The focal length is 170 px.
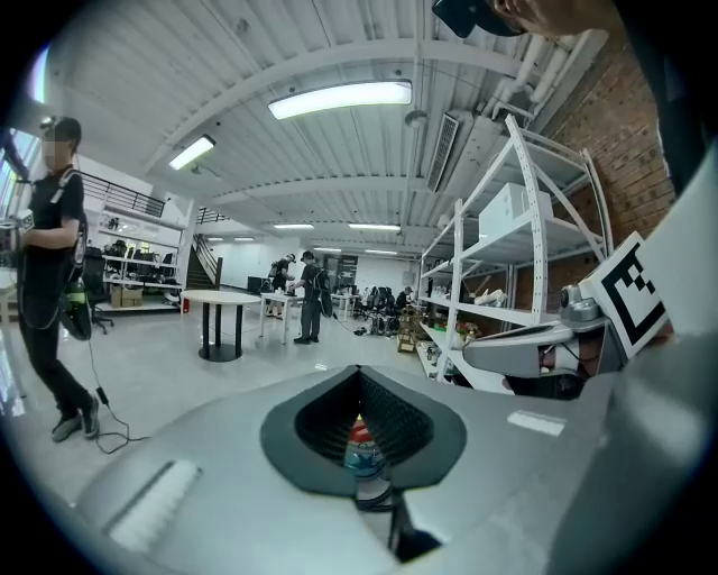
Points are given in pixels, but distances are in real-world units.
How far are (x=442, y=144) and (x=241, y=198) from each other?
150.20 inches

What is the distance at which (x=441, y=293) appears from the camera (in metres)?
2.298

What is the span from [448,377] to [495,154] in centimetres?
222.9

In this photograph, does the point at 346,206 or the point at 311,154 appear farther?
the point at 346,206

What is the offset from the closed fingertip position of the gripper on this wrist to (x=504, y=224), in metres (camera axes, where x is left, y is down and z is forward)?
(-0.816, -0.396, 0.648)

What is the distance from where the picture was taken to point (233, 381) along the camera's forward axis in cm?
129.0

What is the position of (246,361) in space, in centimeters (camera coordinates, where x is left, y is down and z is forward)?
(134.4, 91.8, 172.2)

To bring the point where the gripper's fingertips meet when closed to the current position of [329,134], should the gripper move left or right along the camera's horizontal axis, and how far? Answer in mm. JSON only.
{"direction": "left", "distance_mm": 374}

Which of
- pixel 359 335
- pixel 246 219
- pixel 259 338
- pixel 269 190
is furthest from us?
pixel 246 219

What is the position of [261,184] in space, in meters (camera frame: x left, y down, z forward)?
(1.940, -2.011, 2.864)

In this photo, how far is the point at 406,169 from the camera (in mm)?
2243

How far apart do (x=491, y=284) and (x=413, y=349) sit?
1.812m

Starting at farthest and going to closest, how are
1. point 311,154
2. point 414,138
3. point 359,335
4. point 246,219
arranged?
1. point 246,219
2. point 359,335
3. point 311,154
4. point 414,138

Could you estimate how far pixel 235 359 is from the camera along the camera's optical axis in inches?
65.87

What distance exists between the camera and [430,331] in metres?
2.121

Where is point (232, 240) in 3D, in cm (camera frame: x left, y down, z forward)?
(425.5, -148.2, 490.4)

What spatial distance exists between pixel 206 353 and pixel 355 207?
3843 mm

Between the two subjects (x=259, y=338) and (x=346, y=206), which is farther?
(x=346, y=206)

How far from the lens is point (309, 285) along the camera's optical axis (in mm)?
2669

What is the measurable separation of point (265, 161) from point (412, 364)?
3.947 metres

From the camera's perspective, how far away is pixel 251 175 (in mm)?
2526

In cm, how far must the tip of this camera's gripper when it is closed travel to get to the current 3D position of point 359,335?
376.8

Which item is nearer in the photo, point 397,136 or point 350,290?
point 397,136

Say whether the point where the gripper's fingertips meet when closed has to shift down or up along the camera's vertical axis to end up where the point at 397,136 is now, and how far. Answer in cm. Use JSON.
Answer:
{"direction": "up", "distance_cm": 186.1}

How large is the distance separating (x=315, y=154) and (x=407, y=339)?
3.515 meters

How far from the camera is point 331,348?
8.781 feet

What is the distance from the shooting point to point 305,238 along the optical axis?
521.0cm
